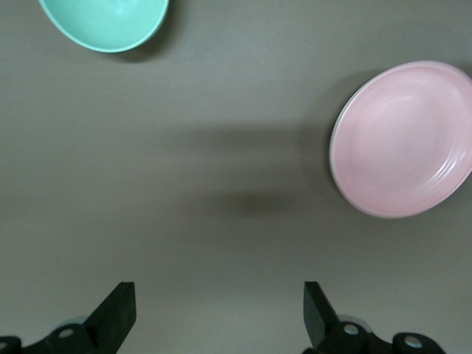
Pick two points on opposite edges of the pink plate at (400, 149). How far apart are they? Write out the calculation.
Real span ≈ 19.4 cm
Opposite edges: (400, 65), (400, 216)
Span in pixels = 216 - 65 = 151 px
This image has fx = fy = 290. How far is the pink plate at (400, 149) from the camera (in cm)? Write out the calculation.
Depth = focal length * real span / span in pixels = 290 * 19.4 / 151 = 37.3 cm
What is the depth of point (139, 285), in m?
0.458
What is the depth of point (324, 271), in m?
0.450
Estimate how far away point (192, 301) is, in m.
0.468
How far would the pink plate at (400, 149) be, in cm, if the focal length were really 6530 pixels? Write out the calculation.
Depth = focal length * real span / span in pixels = 6530 * 19.4 / 151 = 839.0 cm
